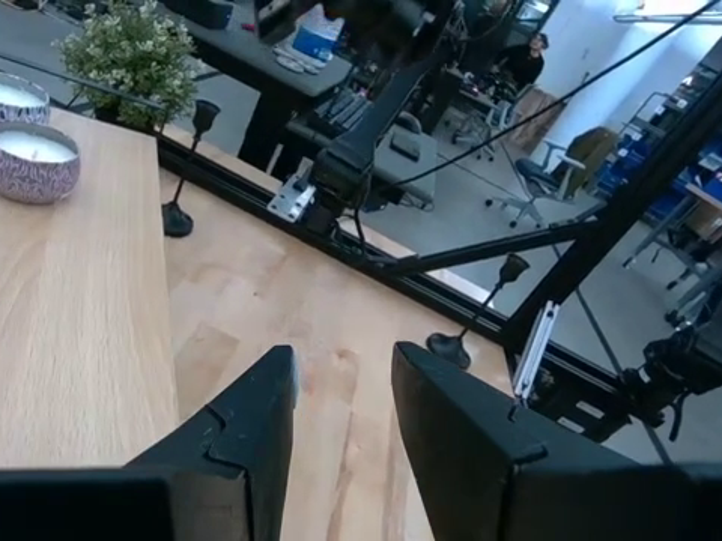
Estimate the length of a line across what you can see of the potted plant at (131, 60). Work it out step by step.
True size ~ 13.8 cm
Edge pixels: (90, 79), (188, 36)
Apparent size = sqrt((188 - 90)**2 + (79 - 36)**2) = 107 px
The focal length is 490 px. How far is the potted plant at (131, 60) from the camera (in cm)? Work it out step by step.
Distance from the camera = focal length * true size / apparent size = 490 * 13.8 / 107 = 63.2 cm
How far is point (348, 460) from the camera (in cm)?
46.3
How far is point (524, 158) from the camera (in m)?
5.075
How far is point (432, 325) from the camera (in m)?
0.740
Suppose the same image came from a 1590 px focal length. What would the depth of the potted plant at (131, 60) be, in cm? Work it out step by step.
Distance from the camera = focal length * true size / apparent size = 1590 * 13.8 / 107 = 205.1 cm
